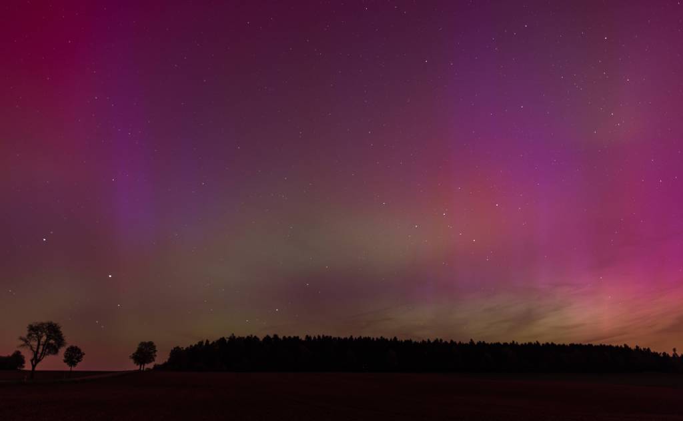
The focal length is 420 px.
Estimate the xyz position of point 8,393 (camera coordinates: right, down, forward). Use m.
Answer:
(-37.16, 20.42, 46.31)

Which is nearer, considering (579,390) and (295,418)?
(295,418)

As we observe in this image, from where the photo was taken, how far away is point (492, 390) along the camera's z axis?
71.9m

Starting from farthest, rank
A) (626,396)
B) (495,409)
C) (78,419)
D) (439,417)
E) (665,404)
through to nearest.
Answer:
(626,396) → (665,404) → (495,409) → (439,417) → (78,419)

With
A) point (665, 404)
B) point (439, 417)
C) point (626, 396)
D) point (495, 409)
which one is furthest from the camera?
point (626, 396)

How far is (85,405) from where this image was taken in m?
36.9

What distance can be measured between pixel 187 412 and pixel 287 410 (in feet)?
27.4

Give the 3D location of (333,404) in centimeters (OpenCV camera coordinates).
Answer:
(-79, 2002, 4291)

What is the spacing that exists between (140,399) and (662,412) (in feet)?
184

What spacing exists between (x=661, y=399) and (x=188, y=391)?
2657 inches

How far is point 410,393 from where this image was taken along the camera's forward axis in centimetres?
6100

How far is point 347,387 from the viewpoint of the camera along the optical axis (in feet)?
222

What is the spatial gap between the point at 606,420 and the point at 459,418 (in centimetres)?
1286

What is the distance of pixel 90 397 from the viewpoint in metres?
43.5

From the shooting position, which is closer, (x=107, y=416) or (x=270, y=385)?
(x=107, y=416)

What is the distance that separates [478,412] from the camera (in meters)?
39.9

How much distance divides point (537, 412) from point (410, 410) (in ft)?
41.5

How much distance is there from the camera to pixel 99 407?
118 ft

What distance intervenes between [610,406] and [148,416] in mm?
50584

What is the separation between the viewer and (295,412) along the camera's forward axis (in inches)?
1398

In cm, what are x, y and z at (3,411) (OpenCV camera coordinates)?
(-2642, 1570, 3241)

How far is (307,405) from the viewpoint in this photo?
41000 millimetres

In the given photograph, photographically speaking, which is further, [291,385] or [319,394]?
[291,385]
